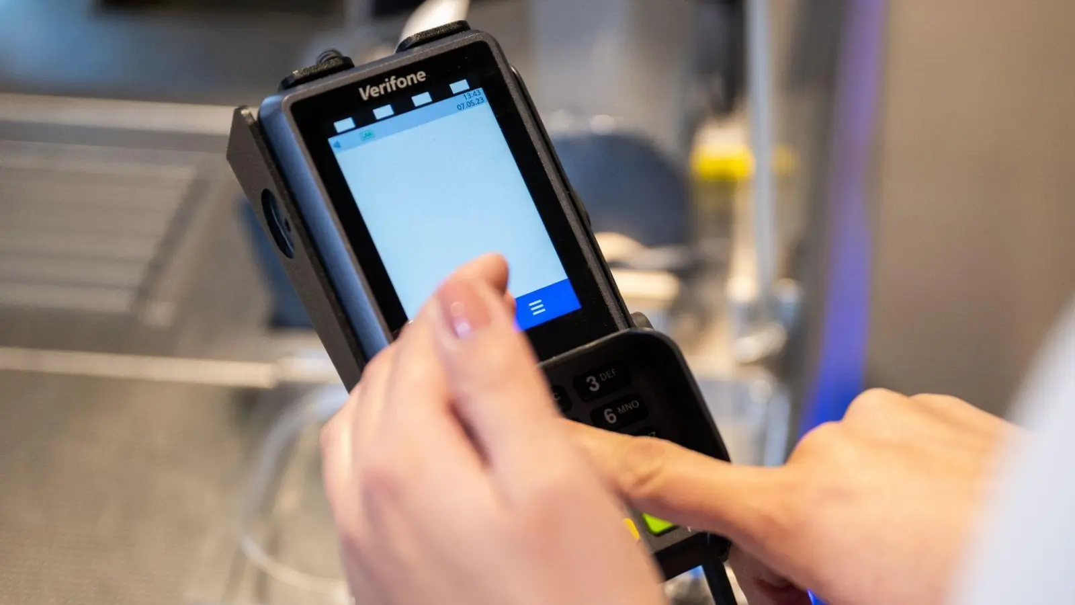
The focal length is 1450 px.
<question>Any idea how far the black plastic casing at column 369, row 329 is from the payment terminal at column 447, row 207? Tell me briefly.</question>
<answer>Close to 0.053 m.</answer>
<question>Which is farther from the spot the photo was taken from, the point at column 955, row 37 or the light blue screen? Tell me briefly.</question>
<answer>The point at column 955, row 37 is farther.</answer>
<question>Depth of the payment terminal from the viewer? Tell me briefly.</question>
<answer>I'd estimate 0.453 m.</answer>
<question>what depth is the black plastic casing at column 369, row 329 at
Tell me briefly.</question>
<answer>0.422 m, roughly.</answer>
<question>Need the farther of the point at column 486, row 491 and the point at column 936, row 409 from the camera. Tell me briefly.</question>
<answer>It's the point at column 936, row 409.</answer>
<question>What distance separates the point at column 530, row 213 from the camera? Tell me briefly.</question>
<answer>The camera is 0.455 m from the point at column 530, row 213.</answer>
